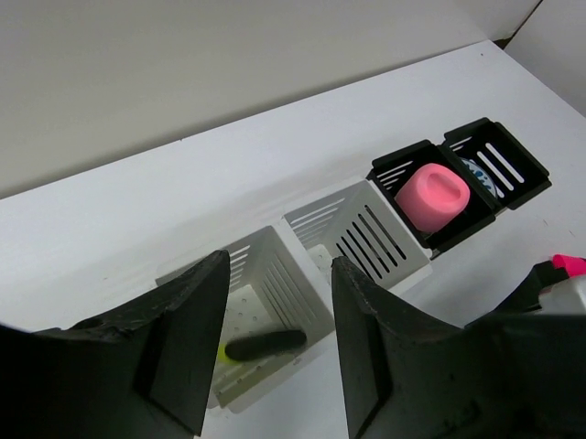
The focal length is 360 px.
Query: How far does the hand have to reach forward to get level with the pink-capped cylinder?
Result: 3 in forward.
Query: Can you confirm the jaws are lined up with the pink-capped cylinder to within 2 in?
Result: no
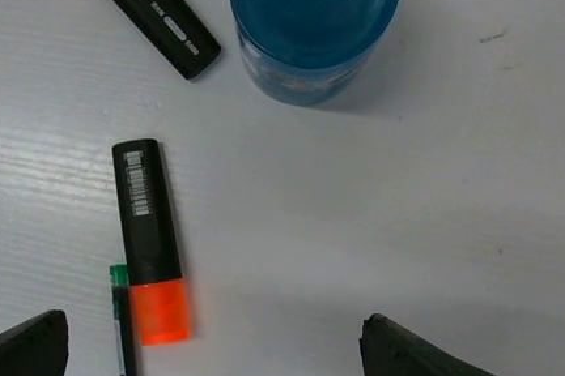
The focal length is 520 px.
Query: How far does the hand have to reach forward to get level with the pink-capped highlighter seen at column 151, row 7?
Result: 7 in forward.
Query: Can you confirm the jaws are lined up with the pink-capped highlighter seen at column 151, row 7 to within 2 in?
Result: yes
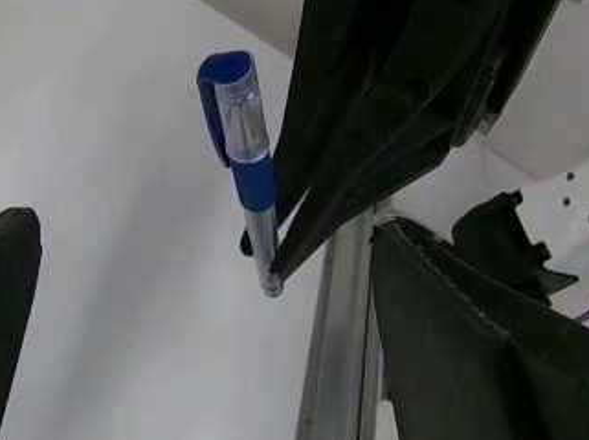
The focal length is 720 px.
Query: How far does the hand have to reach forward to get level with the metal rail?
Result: 3 in forward.
